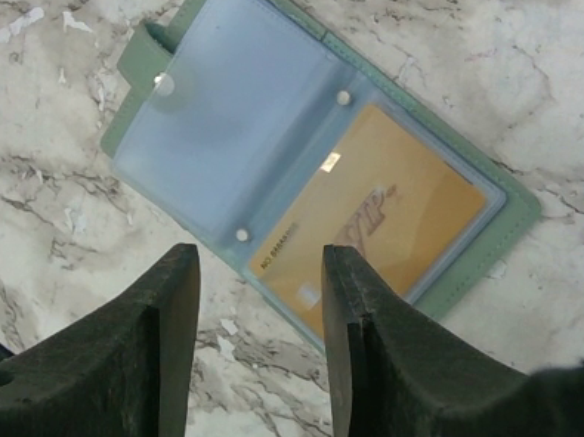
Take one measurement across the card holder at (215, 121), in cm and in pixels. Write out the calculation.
Actual span ≈ 16.7 cm
Edge pixels: (142, 25), (458, 301)
Span in the image = √((458 − 142)² + (301 − 25)²) = 420 px
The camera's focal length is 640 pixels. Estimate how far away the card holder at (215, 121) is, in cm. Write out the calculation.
Depth = focal length × actual span ÷ span in the image = 640 × 16.7 ÷ 420 = 25.4 cm
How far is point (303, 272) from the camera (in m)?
0.253
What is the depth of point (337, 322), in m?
0.113
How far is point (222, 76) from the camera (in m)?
0.243
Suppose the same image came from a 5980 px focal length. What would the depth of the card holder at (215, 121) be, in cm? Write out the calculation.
Depth = focal length × actual span ÷ span in the image = 5980 × 16.7 ÷ 420 = 237.8 cm
